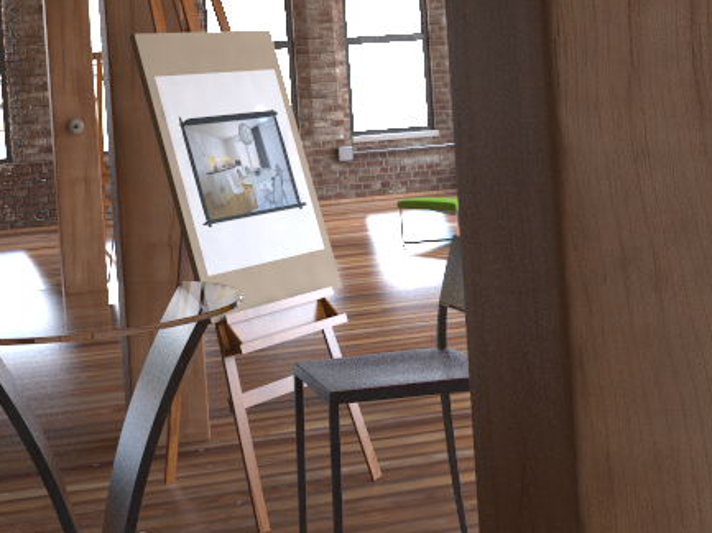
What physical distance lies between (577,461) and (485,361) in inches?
9.1

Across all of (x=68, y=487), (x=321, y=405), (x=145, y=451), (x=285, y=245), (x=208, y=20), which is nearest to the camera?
(x=145, y=451)

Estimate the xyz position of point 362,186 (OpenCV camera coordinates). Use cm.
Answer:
(7, -84, 1542)

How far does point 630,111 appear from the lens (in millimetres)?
1345

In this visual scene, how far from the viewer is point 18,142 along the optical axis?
47.6 ft

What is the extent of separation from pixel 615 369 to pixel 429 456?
402 cm

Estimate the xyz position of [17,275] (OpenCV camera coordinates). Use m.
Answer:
(-2.58, 0.06, 11.25)

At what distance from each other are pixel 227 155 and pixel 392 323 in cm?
337

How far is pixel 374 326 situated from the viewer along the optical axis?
8.02 m

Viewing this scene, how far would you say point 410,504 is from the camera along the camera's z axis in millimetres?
4805

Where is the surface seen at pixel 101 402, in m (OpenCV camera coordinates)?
(-1.13, 0.59, 6.63)

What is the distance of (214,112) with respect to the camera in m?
4.84

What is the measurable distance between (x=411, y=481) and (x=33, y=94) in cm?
1027

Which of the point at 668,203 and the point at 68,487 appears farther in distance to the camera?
the point at 68,487

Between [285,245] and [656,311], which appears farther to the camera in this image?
[285,245]

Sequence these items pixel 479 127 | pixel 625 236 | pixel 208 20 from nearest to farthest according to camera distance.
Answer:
pixel 625 236 < pixel 479 127 < pixel 208 20

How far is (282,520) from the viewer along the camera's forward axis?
4733mm

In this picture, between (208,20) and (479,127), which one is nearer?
(479,127)

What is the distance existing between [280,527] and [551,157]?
3476 mm

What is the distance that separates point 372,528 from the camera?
4587 millimetres

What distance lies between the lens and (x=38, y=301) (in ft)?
11.2

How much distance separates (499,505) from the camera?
1.59 metres

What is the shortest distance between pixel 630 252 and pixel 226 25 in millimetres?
3828
